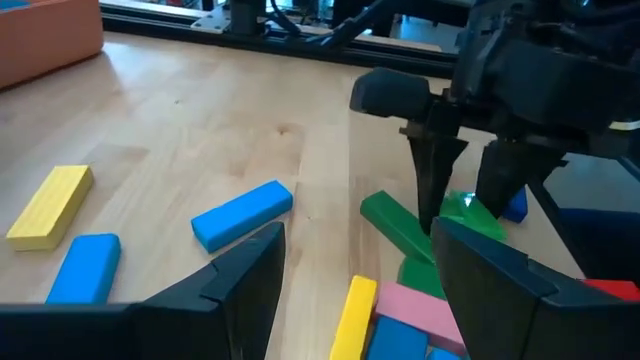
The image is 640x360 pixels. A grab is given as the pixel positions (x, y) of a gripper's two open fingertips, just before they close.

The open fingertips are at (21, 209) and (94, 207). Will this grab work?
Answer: Yes

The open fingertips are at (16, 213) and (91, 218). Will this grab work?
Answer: Yes

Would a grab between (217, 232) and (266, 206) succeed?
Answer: No

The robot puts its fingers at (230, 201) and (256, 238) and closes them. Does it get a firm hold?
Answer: Yes

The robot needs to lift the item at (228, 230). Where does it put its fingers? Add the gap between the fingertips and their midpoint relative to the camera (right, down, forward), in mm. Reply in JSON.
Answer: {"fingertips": [[207, 201], [299, 227]], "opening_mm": 76, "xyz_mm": [-54, 24, 250]}

